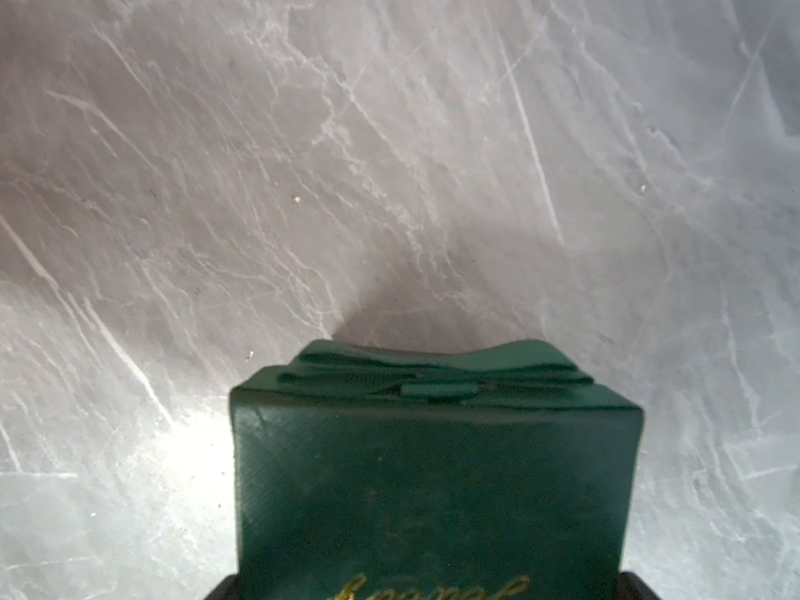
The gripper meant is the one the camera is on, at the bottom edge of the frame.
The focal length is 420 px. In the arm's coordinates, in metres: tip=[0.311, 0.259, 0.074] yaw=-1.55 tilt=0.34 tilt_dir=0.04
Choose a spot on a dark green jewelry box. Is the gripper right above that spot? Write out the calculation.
Dark green jewelry box: at (437, 476)
Going straight down, the gripper lands at: (433, 596)
Offset right in the picture ≈ 0.001 m
Offset up in the picture ≈ 0.028 m
Picture right, in the arm's axes = (cos(yaw), sin(yaw)) = (cos(-1.55), sin(-1.55)) = (0.021, -1.000)
Picture up, in the arm's axes = (-sin(yaw), cos(yaw)) = (1.000, 0.021)
Move = offset right * picture right + offset up * picture up = 0.001 * (0.021, -1.000) + 0.028 * (1.000, 0.021) = (0.028, 0.000) m
Goal = tip + move = (0.311, 0.259) + (0.028, 0.000) = (0.339, 0.259) m
Length of the move = sqrt(0.028^2 + 0.000^2) = 0.028 m
Lined up (within 0.02 m)? 0.028 >= 0.02, so no
